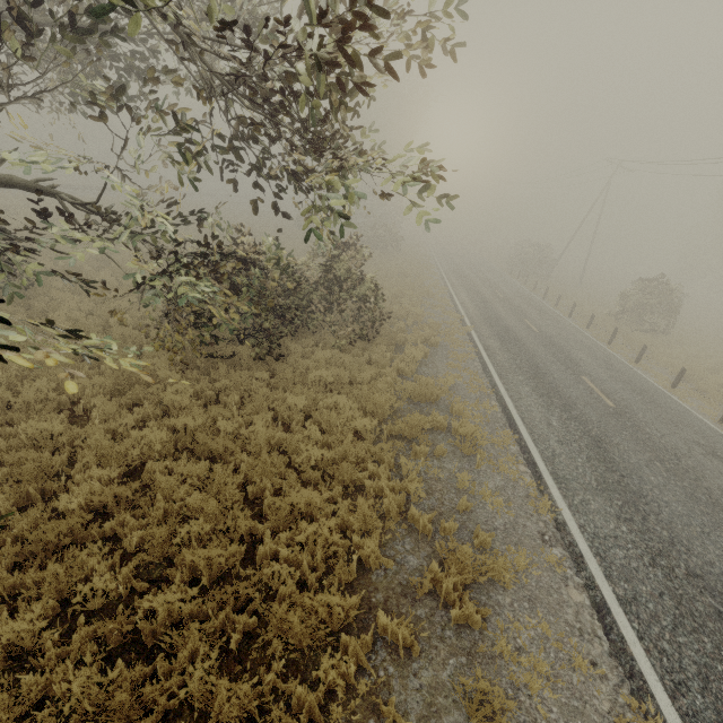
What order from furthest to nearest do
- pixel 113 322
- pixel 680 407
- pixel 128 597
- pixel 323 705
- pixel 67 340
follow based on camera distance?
pixel 680 407
pixel 113 322
pixel 128 597
pixel 67 340
pixel 323 705

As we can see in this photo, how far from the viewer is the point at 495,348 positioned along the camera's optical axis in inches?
596

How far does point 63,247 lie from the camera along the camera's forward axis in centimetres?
1684

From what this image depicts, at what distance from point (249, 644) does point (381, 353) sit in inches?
352

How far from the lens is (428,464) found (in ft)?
25.6

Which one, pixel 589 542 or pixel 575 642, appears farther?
pixel 589 542

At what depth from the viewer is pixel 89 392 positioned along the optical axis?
784cm

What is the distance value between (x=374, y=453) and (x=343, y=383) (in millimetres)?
3002

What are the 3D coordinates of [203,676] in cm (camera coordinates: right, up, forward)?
(-167, -333, 382)

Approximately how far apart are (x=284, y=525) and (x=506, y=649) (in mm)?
3510

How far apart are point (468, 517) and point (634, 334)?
2117cm

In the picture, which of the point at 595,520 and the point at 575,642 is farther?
the point at 595,520

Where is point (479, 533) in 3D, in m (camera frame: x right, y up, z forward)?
(2.01, -2.93, 6.15)

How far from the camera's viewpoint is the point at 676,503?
305 inches

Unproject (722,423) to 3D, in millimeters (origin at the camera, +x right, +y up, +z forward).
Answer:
(12535, -2138, 12555)

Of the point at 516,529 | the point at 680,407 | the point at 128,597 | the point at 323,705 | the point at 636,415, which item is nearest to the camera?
the point at 323,705

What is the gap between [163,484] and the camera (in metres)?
5.84

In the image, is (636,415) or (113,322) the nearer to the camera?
(113,322)

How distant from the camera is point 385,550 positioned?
581cm

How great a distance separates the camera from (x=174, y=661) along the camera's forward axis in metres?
3.92

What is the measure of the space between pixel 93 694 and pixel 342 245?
11.2 metres
